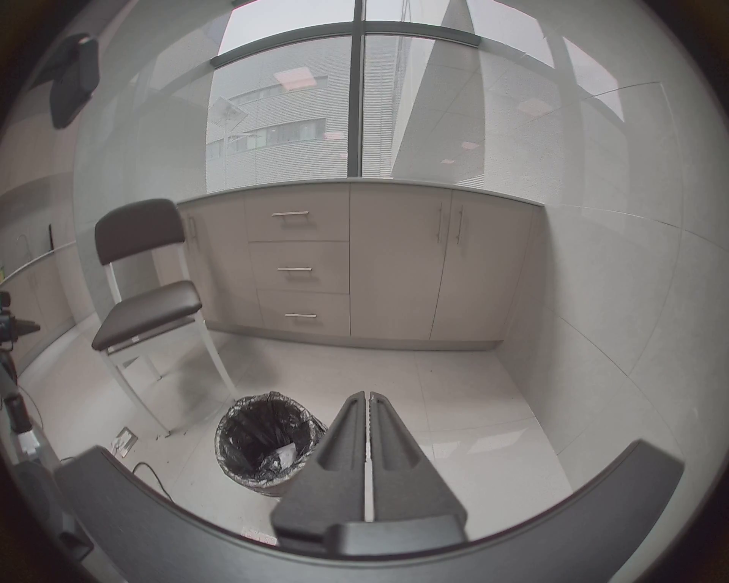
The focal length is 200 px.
Order point column 480, row 172 and point column 283, row 279 by distance to the camera: which is closest?
1: point column 283, row 279
2: point column 480, row 172
1: point column 283, row 279
From this vantage point, how far off is point column 248, row 370?
1: 0.817 m
2: 0.223 m
3: 0.530 m
4: 0.344 m
1: 0.817 m
What depth does the camera see point column 248, row 374 at?
1: 1.912 m
2: 0.509 m
3: 0.791 m
4: 1.230 m
3: 0.791 m
